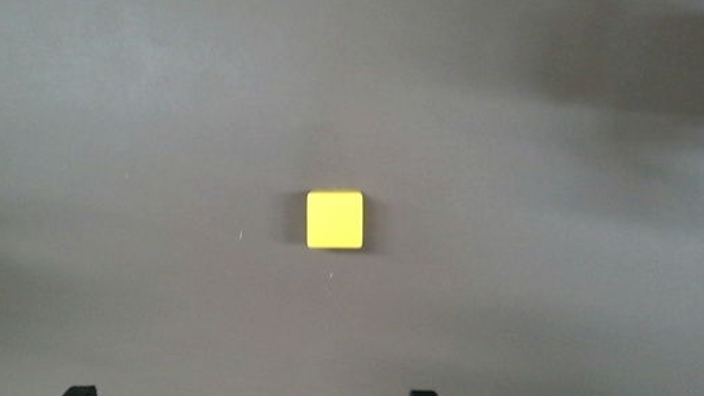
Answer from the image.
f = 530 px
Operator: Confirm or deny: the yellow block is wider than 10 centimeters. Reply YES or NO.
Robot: NO
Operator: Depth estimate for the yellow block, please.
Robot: 47.5 centimeters
